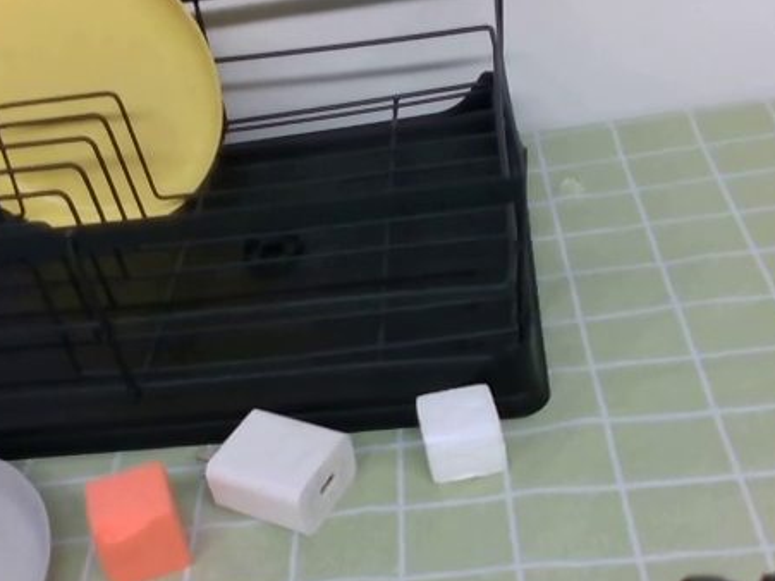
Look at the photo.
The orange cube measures 4 cm across.
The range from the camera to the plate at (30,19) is 61 cm.
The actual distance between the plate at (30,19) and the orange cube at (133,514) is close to 32 cm.
